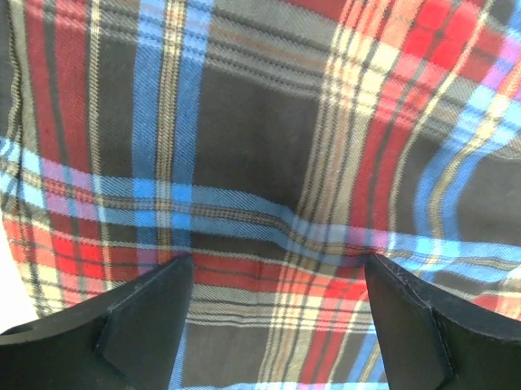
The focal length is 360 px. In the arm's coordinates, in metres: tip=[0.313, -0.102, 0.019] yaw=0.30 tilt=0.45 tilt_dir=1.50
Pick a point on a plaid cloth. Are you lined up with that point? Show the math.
Plaid cloth: at (278, 140)
Going straight down, the gripper lands at: (277, 256)
Error right in the picture ~ 0.002 m
Error up in the picture ~ 0.051 m
Picture right, in the arm's axes = (cos(yaw), sin(yaw)) = (cos(0.30), sin(0.30)) = (0.955, 0.296)
Picture up, in the arm's axes = (-sin(yaw), cos(yaw)) = (-0.296, 0.955)
Move = error right * picture right + error up * picture up = 0.002 * (0.955, 0.296) + 0.051 * (-0.296, 0.955) = (-0.013, 0.049) m
Goal = tip + move = (0.313, -0.102) + (-0.013, 0.049) = (0.300, -0.053) m
Length of the move = sqrt((-0.013)**2 + 0.049**2) = 0.051 m
Lined up (within 0.02 m)? 0.051 >= 0.02, so no
